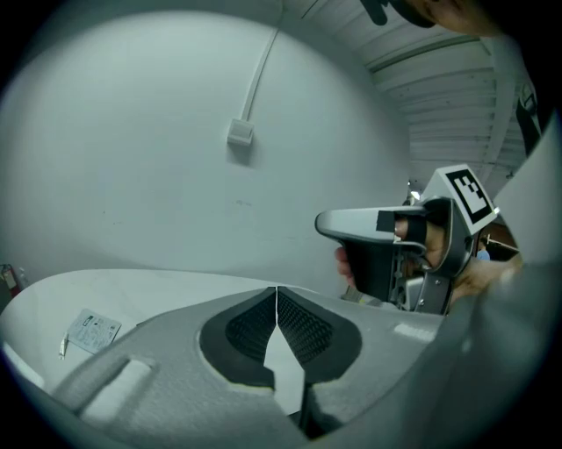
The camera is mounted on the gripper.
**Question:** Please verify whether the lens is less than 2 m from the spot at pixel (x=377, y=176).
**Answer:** yes

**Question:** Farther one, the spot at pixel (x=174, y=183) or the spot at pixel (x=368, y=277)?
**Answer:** the spot at pixel (x=174, y=183)

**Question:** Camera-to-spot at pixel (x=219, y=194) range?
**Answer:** 0.471 m

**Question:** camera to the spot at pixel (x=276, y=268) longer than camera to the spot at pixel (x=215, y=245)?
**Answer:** yes

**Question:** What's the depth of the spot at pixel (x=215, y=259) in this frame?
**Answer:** 0.517 m

